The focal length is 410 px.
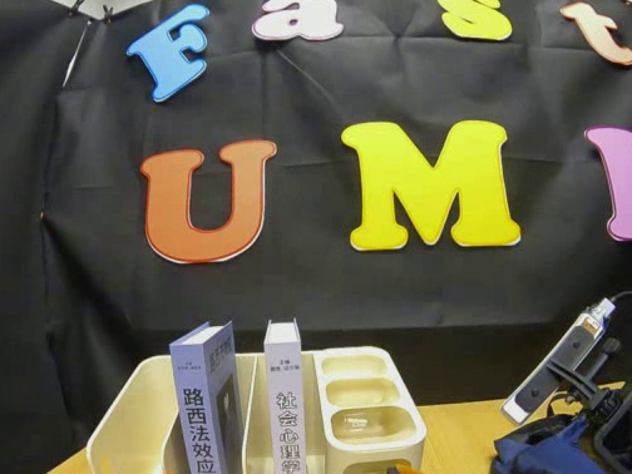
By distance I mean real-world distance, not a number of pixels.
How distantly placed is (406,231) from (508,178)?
253 mm

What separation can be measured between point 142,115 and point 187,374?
794mm

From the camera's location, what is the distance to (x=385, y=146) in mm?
786

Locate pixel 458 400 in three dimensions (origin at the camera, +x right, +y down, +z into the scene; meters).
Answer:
(0.298, 0.359, 0.702)

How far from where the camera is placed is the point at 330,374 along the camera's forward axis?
0.464m

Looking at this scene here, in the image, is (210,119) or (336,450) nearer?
(336,450)

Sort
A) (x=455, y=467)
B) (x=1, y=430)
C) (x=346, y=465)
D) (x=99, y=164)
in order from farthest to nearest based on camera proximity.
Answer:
(x=99, y=164), (x=1, y=430), (x=455, y=467), (x=346, y=465)

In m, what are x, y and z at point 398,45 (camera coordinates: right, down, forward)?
(0.198, -0.520, 0.823)

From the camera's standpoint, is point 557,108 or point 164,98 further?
point 164,98

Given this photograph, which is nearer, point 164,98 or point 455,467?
point 455,467

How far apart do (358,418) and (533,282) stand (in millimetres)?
534

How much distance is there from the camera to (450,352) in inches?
27.86

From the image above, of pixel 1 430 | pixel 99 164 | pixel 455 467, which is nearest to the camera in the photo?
pixel 455 467

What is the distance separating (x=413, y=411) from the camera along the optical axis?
1.149ft

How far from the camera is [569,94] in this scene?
718 millimetres

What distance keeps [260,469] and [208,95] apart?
86.1 centimetres

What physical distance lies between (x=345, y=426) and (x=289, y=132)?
674 mm

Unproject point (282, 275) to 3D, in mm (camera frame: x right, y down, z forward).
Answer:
(-65, 84, 770)

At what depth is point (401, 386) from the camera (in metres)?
0.402

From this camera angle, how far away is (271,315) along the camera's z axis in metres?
0.751

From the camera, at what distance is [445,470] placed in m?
0.430

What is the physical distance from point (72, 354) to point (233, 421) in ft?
1.936

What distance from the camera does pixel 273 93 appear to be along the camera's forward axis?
0.844 m
